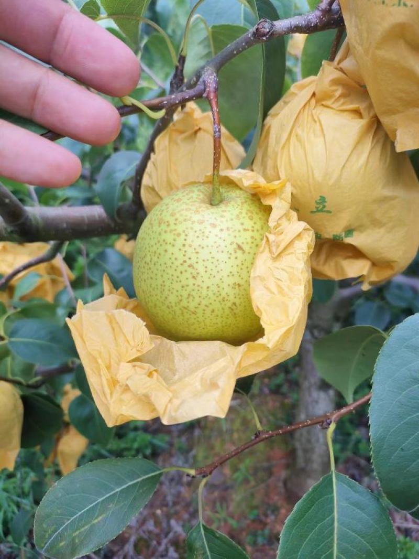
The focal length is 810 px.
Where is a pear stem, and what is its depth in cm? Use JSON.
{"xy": [216, 129], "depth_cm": 40.3}
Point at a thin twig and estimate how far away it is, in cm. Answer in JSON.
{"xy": [234, 49], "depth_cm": 41.6}
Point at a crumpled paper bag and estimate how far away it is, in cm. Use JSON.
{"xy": [199, 364], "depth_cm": 40.4}
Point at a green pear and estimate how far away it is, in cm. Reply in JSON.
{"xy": [201, 264], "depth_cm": 40.2}
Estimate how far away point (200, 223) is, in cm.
40.8
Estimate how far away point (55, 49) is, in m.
0.452
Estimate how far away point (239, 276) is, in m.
0.406
